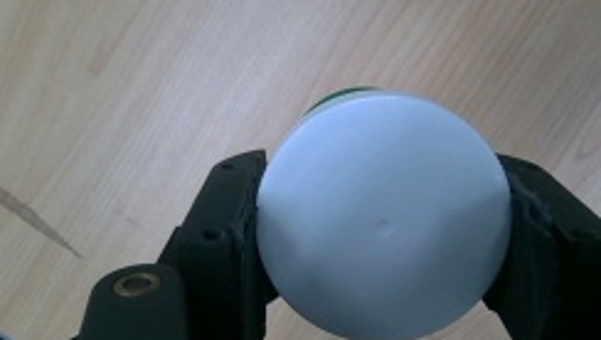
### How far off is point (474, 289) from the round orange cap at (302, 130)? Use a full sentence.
I don't see the round orange cap anywhere in the frame.

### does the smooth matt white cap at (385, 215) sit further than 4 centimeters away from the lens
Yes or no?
yes

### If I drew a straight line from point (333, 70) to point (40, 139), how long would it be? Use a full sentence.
Measured in 3D, the distance from point (333, 70) to point (40, 139) is 16.0 centimeters.

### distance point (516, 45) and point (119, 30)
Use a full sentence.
The Euclidean distance from point (516, 45) to point (119, 30) measures 19.1 centimeters.

